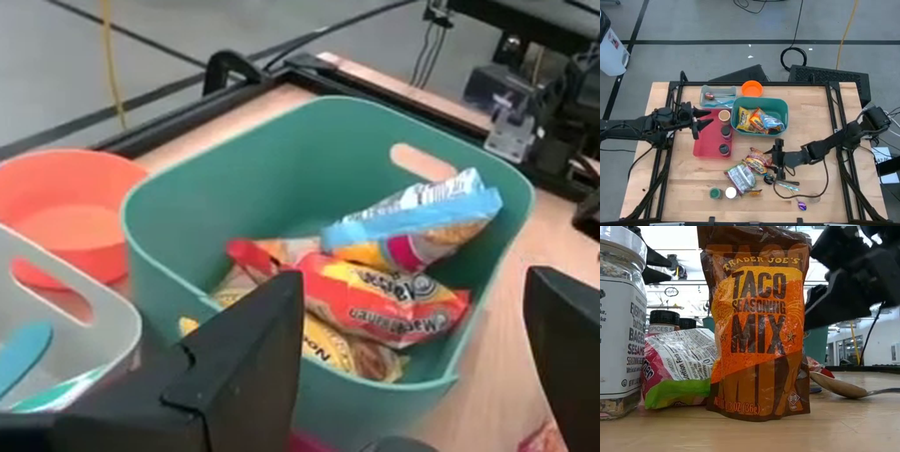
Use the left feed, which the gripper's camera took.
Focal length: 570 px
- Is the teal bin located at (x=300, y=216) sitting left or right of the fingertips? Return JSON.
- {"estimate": "left"}
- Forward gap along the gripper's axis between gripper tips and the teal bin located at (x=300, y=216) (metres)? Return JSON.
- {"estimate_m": 0.352}
